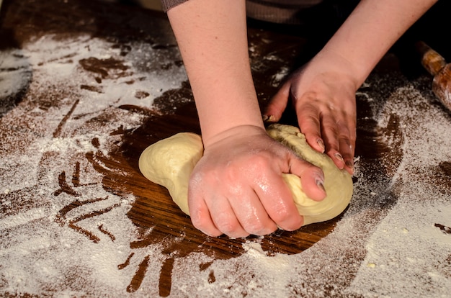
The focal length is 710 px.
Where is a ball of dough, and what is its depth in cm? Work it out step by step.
Position in the image: (189, 151)
Endpoints: (140, 157), (351, 186)
Size in pixels = √((351 - 140)² + (186 - 157)²) = 213 px
Physical size ≈ 23.0 cm
Distance = focal length · physical size / size in pixels = 710 · 23.0 / 213 = 76.7 cm
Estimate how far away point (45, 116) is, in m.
0.917
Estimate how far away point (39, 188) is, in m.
0.804
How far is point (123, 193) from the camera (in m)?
0.798
